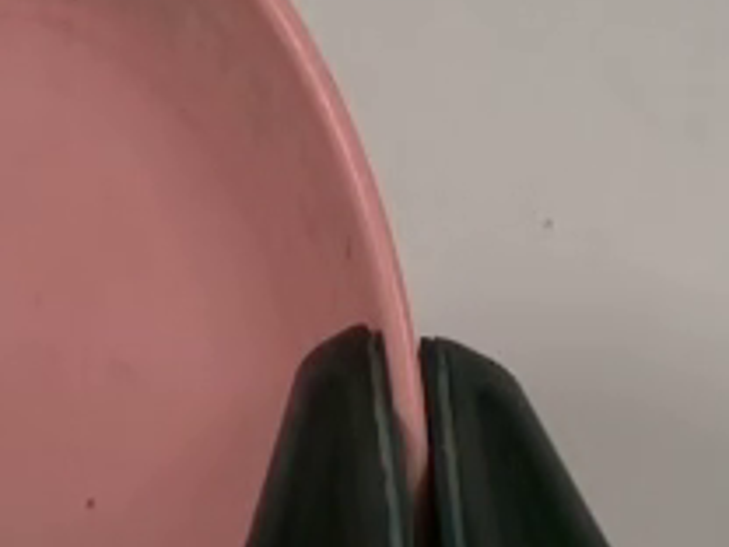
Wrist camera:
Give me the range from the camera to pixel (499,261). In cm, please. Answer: 37.9 cm
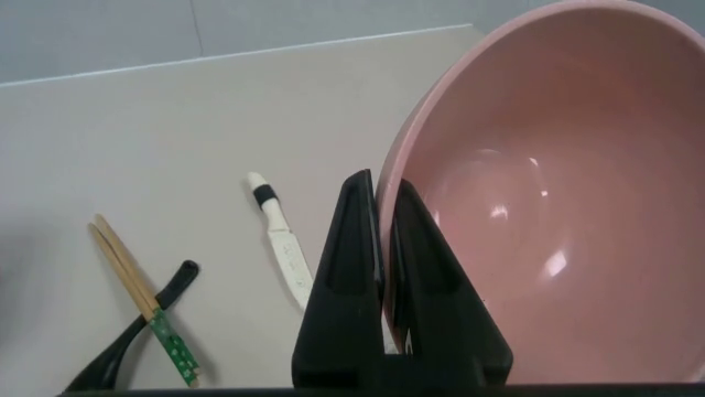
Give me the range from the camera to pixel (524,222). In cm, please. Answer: 16.6 cm
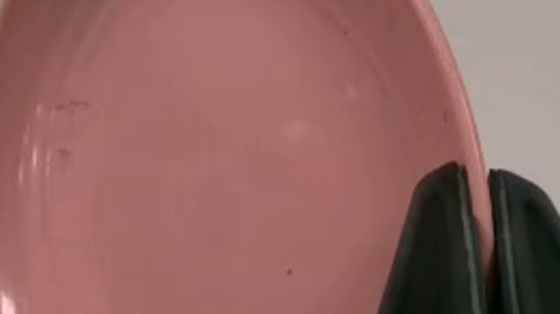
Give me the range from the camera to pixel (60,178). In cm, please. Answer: 21.0 cm
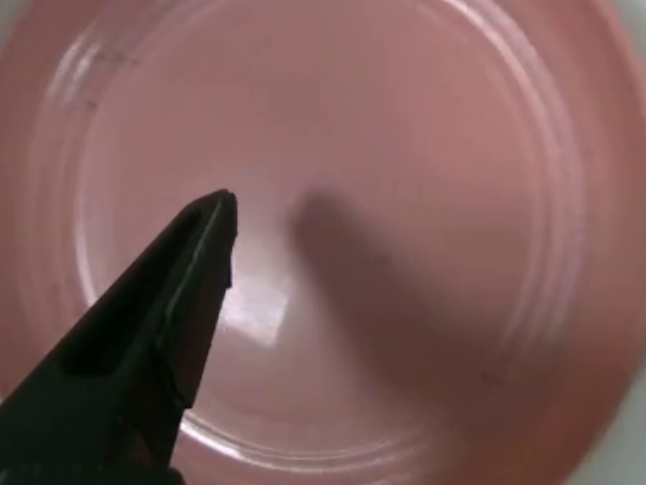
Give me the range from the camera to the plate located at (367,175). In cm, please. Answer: 15.8 cm
